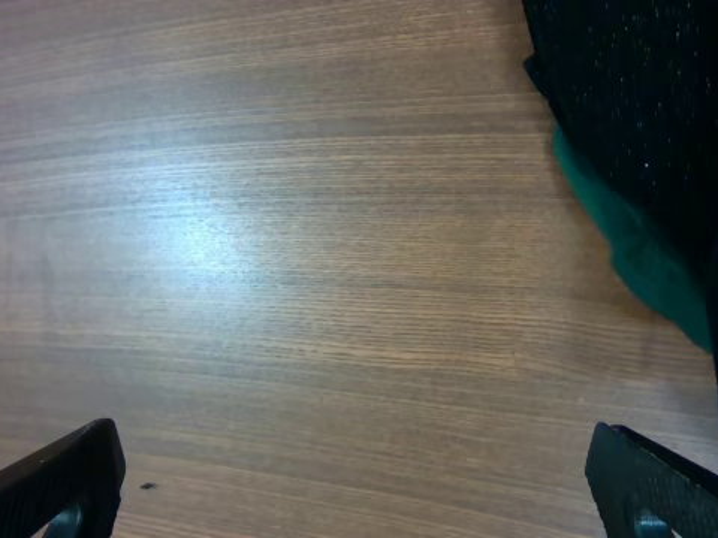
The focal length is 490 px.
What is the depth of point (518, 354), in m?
0.296
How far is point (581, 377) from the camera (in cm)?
28.6
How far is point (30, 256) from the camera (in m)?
0.394
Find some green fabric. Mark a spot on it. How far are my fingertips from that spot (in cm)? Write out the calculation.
Where the fingertips would meet: at (365, 445), depth: about 9.5 cm
Green fabric: at (651, 268), depth: about 27.1 cm
Ahead = object depth - fingertip depth = 27.1 - 9.5 = 17.6 cm
Right of the fingertips: about 16.0 cm
Down from the fingertips: about -3.5 cm
Distance = sqrt(ahead^2 + right^2 + down^2) = sqrt(17.6^2 + 16.0^2 + (-3.5)^2) = 24.0 cm
